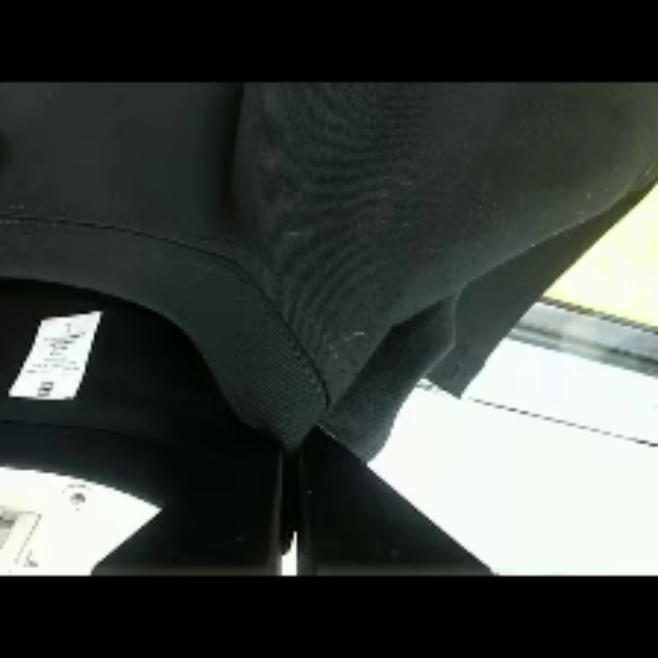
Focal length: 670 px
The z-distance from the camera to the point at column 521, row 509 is 42 cm.
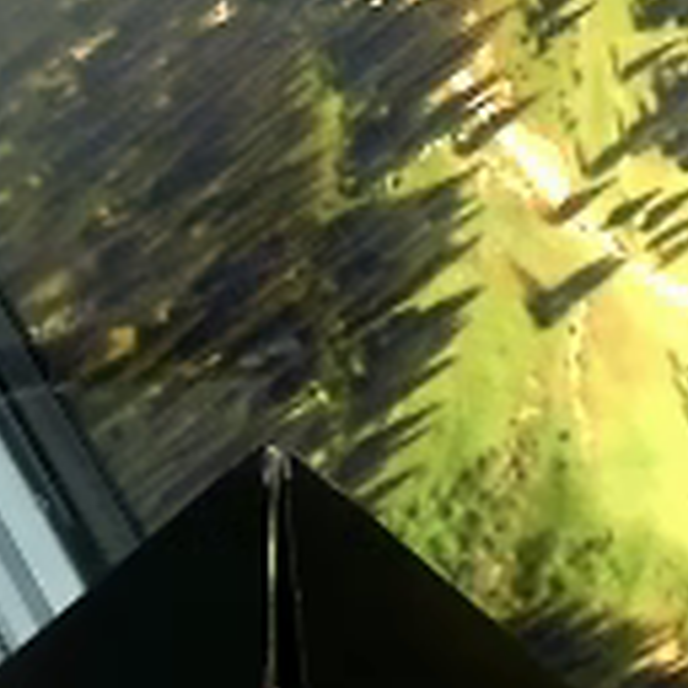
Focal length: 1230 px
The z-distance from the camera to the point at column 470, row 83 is 45 cm.
